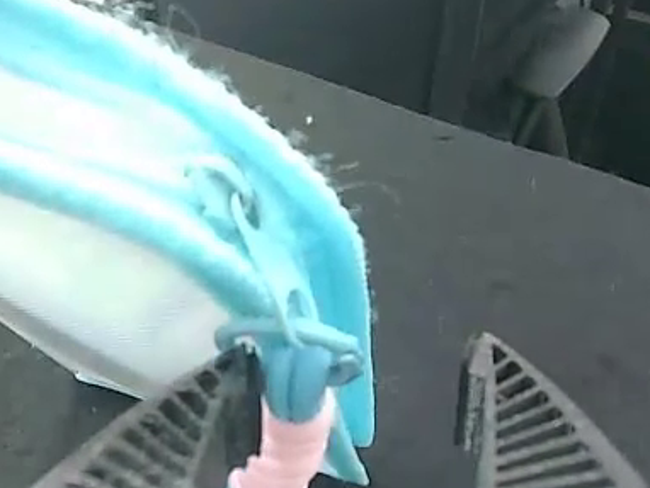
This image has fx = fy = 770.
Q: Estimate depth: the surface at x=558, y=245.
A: Roughly 37.8 centimetres.
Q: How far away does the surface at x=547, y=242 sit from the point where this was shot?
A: Close to 37.9 centimetres.
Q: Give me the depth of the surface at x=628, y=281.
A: 36.3 centimetres, roughly.
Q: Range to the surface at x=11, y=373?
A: Maybe 28.9 centimetres.
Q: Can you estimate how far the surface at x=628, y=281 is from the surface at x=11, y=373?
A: Around 27.0 centimetres, point to point.
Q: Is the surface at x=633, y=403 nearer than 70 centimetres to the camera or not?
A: Yes.
